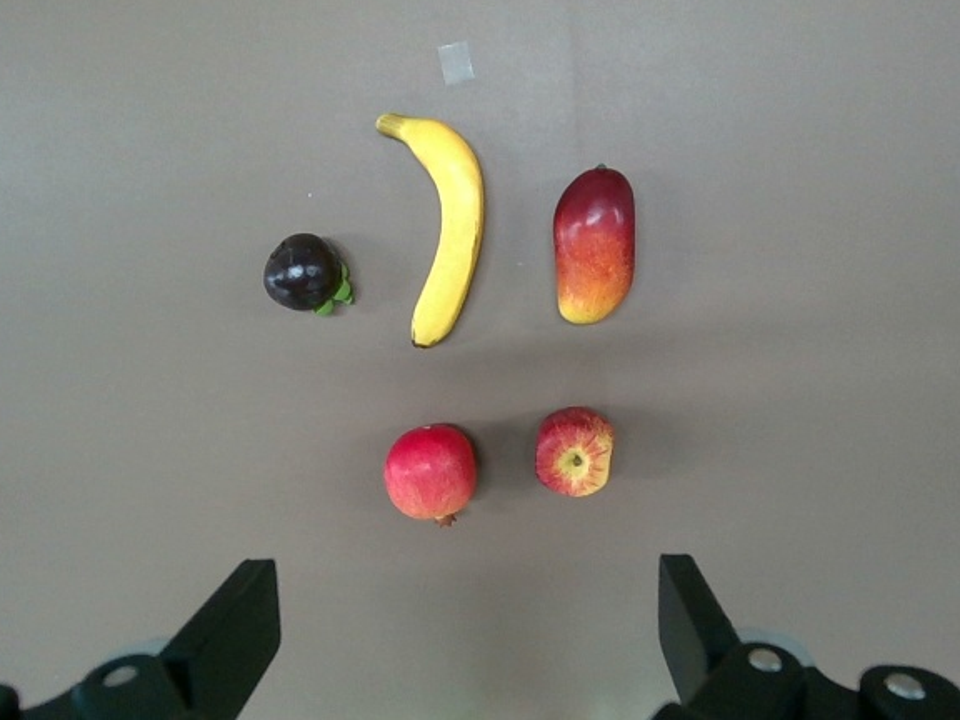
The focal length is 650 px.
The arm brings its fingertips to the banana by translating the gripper 5 cm left, 17 cm up and 35 cm forward.
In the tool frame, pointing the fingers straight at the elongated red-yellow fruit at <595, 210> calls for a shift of 7 cm right and 12 cm up.
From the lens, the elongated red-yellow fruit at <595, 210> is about 48 cm away.
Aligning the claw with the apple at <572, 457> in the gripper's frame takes 6 cm right and 7 cm down.
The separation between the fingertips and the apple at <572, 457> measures 36 cm.
